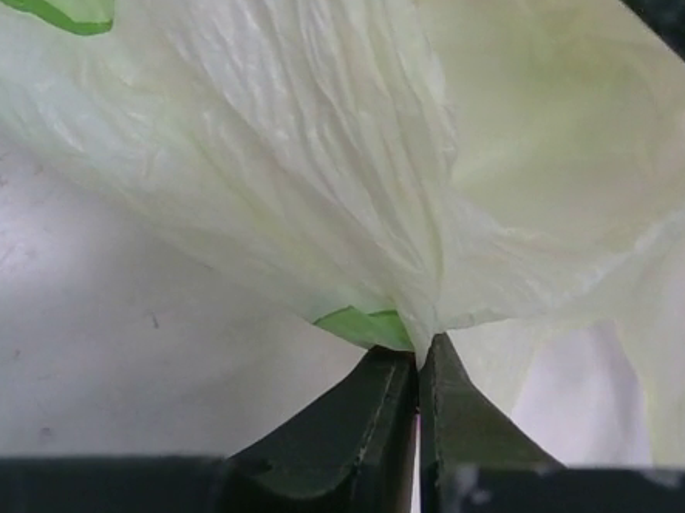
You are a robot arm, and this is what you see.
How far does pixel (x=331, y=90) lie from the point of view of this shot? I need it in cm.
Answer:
15.2 cm
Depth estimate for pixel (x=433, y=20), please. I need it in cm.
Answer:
22.6 cm
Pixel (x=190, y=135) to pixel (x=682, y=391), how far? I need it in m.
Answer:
0.257 m
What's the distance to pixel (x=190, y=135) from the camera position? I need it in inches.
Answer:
6.8 in
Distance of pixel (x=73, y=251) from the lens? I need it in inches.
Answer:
7.4 in
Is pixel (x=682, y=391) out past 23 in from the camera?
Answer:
No
